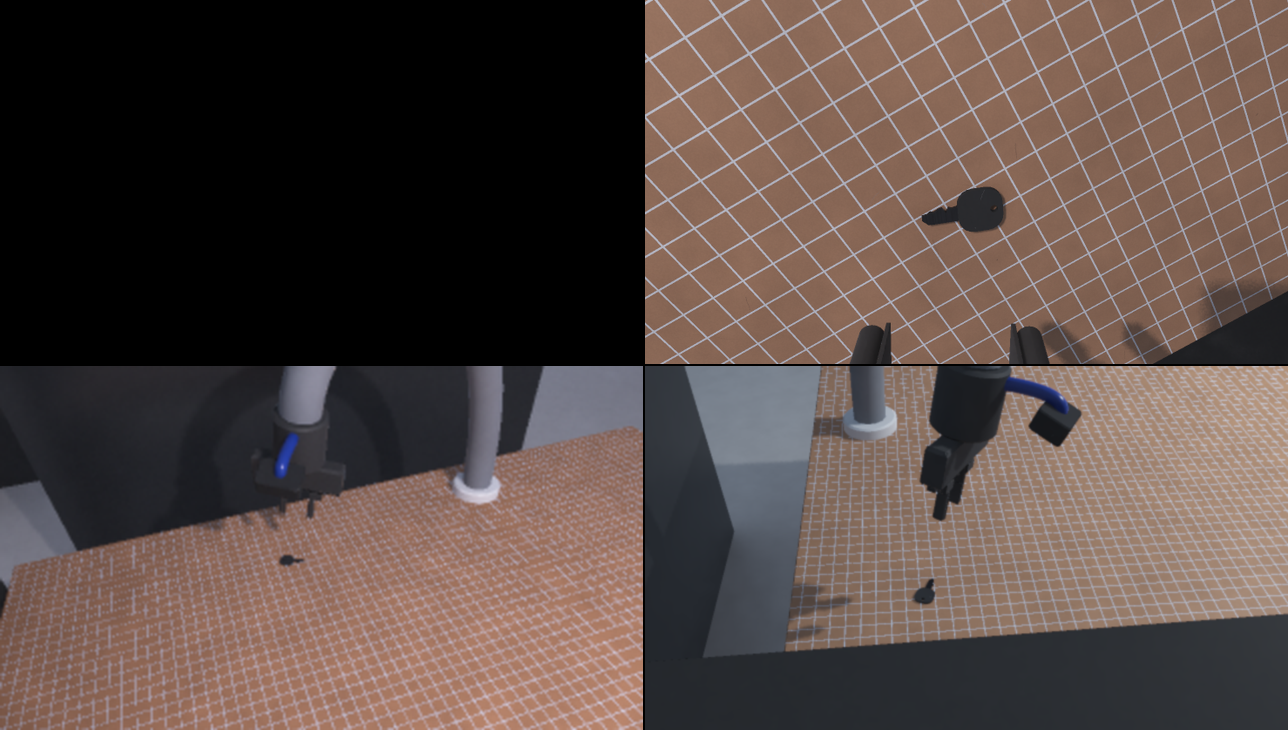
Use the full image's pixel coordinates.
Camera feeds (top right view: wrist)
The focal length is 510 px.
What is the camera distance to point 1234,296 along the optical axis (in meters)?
0.324

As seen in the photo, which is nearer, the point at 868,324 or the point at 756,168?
the point at 756,168

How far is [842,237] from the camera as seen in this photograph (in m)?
0.264

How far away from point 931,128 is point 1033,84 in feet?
0.176

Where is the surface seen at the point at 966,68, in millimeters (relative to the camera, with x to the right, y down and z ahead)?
(0, -53, 241)

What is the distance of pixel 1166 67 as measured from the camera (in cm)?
25.6

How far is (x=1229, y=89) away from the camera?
26.7cm

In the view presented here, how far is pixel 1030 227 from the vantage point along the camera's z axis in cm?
28.0

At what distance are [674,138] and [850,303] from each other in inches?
4.72

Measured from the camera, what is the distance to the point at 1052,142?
0.263 metres

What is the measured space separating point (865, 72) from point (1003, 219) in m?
0.105

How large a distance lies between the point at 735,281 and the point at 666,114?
9.0cm

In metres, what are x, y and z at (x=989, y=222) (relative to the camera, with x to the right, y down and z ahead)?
(0.012, 0.021, 0.271)

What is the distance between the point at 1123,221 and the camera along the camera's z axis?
0.946ft

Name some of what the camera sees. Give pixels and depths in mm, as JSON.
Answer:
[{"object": "key", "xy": [971, 211], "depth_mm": 267}]

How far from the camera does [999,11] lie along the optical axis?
23.3cm

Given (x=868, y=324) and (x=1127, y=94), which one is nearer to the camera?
(x=1127, y=94)
